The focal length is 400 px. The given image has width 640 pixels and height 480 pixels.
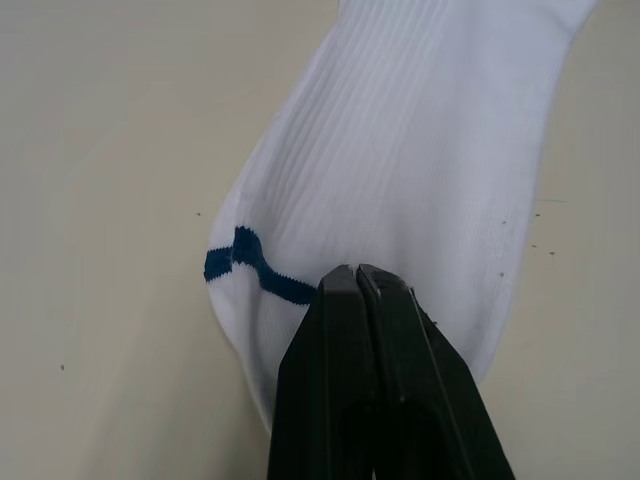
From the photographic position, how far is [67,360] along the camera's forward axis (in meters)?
0.109

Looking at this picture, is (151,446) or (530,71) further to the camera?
(530,71)

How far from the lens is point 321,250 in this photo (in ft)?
0.335

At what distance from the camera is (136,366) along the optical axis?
0.105 m

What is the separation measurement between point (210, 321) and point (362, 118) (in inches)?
2.81

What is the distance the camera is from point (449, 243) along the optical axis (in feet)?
0.338

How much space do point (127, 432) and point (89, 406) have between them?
0.045 feet

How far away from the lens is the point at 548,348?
9.1cm

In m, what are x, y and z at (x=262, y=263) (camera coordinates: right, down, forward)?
(-0.014, 0.007, 0.100)

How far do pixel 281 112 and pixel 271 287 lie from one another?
55mm

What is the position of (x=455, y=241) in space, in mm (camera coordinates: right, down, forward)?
(36, 1, 103)

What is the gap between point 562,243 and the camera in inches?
4.05

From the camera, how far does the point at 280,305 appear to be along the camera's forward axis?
0.318ft

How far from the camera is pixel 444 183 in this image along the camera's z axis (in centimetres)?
11.0

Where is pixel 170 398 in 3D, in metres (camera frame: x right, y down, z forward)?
(-0.037, 0.041, 0.099)

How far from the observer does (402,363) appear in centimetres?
6.0

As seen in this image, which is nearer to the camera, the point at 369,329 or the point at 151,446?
the point at 369,329

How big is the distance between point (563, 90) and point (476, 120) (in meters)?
0.039

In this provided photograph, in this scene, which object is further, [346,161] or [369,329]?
[346,161]

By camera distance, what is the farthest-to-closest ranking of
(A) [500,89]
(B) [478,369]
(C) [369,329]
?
(A) [500,89] > (B) [478,369] > (C) [369,329]

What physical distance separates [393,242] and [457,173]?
0.091 feet

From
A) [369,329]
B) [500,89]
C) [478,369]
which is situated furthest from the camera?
[500,89]
